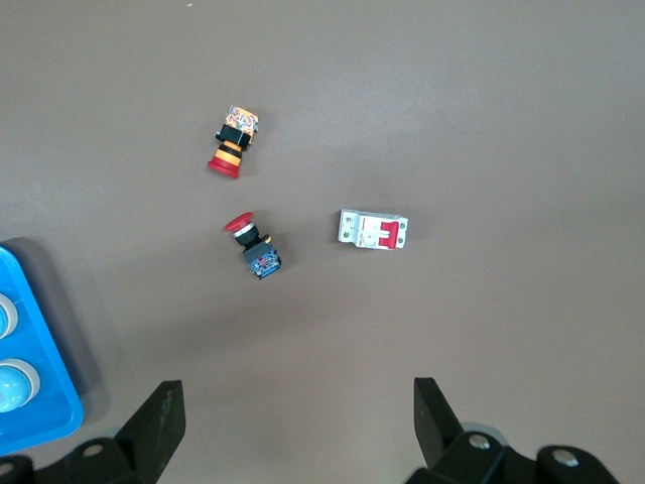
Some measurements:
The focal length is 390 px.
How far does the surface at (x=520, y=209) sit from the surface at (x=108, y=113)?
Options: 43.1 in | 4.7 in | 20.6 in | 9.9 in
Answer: 20.6 in
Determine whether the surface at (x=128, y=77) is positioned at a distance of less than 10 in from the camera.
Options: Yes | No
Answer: No
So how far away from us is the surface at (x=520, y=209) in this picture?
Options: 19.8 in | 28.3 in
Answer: 19.8 in
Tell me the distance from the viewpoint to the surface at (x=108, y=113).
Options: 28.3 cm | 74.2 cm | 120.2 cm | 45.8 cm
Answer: 45.8 cm
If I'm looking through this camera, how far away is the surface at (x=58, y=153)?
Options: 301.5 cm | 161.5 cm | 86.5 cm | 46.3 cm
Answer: 46.3 cm
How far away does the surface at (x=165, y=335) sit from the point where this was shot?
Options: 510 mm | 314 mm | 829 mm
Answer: 510 mm
